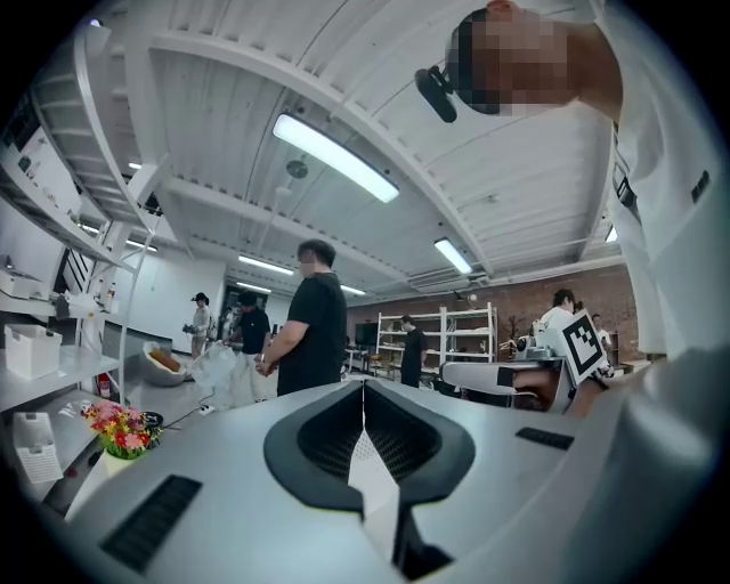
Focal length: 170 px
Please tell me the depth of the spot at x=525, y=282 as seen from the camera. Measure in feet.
9.8
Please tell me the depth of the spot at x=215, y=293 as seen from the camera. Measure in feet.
13.2
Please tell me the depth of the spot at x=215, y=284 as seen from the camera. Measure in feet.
13.2
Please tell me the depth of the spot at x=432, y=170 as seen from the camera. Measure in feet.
5.1
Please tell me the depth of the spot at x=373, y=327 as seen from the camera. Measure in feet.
17.2
